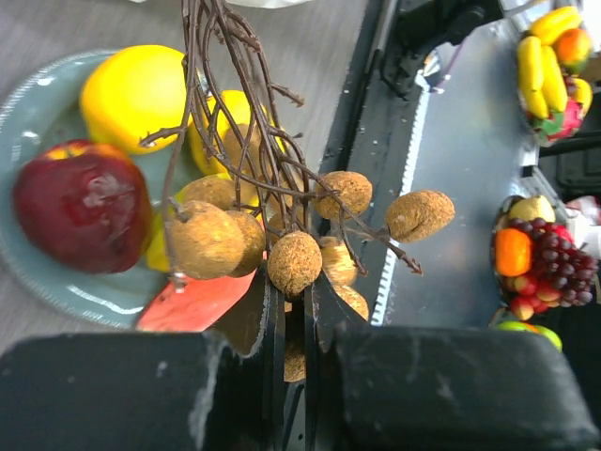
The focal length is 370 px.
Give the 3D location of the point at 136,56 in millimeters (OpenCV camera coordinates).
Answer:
(-111, -115, 246)

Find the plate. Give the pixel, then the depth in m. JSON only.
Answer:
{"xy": [38, 123], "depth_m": 0.247}

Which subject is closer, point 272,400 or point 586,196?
point 272,400

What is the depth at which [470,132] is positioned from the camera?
676 millimetres

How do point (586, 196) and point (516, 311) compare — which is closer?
point (516, 311)

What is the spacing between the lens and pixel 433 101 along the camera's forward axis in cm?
60.0

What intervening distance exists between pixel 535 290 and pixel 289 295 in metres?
0.676

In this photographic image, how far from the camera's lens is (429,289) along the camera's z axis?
0.556 metres

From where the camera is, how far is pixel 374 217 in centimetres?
48.5

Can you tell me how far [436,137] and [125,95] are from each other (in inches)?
19.54

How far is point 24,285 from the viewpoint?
247mm

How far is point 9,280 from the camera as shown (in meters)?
0.242

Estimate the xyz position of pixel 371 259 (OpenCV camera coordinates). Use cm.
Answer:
(9.0, 4.2, 47.7)

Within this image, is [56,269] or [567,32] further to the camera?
[567,32]

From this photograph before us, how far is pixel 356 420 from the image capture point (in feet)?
0.102

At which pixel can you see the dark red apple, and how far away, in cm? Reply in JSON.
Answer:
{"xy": [85, 208], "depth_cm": 20.8}

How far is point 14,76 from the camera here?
0.821 ft

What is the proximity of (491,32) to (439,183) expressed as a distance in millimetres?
419

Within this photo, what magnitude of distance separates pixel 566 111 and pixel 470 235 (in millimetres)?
367
